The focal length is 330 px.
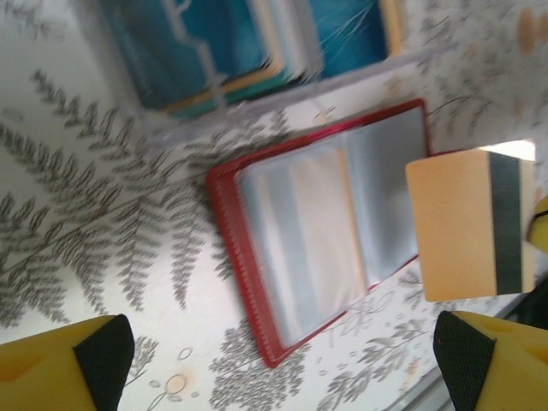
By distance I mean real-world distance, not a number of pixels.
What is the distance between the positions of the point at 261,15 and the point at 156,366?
5.44 inches

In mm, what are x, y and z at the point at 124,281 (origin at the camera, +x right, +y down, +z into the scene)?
(-60, 30, 130)

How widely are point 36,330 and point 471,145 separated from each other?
29.6 cm

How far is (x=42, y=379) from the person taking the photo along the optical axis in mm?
60

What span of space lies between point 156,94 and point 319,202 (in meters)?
0.091

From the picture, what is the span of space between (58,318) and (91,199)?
0.146 ft

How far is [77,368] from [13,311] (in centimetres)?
6.3

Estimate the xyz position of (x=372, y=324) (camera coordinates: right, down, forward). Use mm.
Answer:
(63, 78, 217)

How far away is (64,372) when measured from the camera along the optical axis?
0.216 ft

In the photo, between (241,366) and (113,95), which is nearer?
(113,95)

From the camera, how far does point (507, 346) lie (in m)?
0.067

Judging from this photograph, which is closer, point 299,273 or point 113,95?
point 113,95

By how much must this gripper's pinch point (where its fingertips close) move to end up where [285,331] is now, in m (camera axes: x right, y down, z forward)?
(0.002, 0.028, 0.072)

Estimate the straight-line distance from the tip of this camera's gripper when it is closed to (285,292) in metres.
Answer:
0.070

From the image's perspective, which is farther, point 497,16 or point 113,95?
point 497,16

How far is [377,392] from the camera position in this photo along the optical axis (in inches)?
8.96

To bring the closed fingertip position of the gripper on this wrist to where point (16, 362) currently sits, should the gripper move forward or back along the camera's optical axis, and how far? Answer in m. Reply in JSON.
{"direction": "back", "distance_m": 0.024}

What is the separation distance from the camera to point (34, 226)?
112mm

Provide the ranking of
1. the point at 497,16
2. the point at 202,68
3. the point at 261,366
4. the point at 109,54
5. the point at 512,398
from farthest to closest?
1. the point at 497,16
2. the point at 261,366
3. the point at 109,54
4. the point at 202,68
5. the point at 512,398

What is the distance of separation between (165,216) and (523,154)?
15.8 centimetres

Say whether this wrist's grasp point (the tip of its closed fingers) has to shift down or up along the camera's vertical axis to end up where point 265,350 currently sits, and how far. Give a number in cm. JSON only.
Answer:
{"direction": "down", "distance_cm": 3.6}

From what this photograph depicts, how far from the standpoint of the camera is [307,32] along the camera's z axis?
0.329ft

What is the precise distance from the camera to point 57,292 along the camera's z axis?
11.8cm

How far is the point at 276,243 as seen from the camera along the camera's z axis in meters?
0.157

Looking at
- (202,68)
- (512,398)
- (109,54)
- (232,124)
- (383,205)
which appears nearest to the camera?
(512,398)

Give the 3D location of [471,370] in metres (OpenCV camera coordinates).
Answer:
(0.045, 0.038, 0.076)

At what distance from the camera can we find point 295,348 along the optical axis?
172 mm
